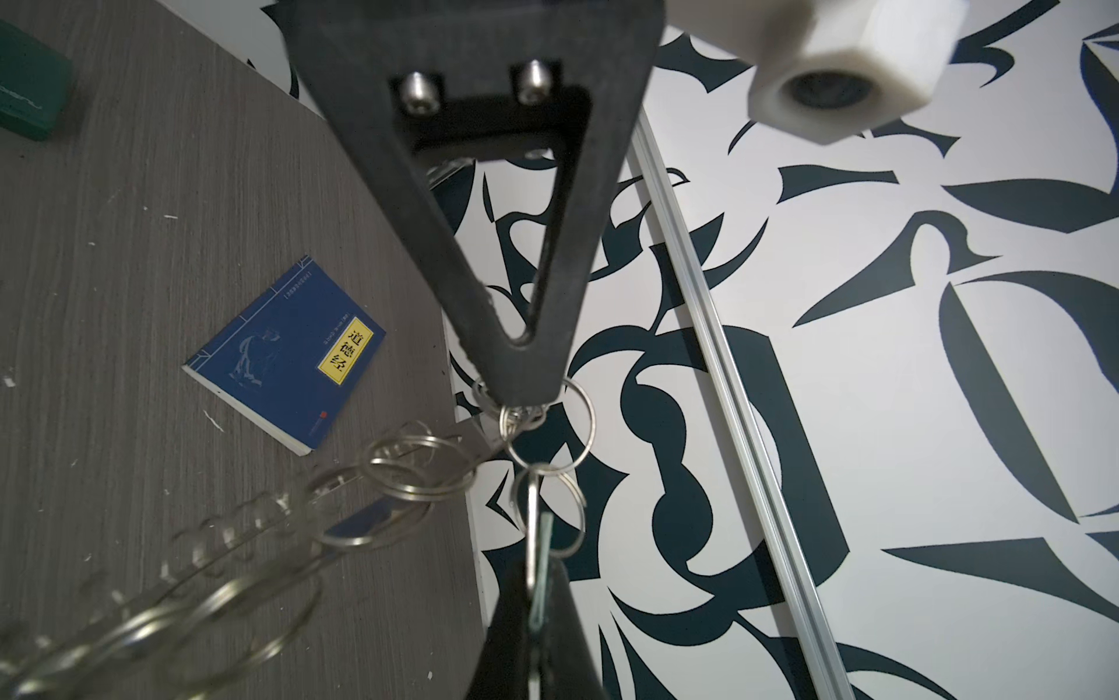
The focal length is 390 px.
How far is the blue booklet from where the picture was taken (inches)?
16.2 in
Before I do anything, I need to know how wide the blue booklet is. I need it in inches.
7.2 in
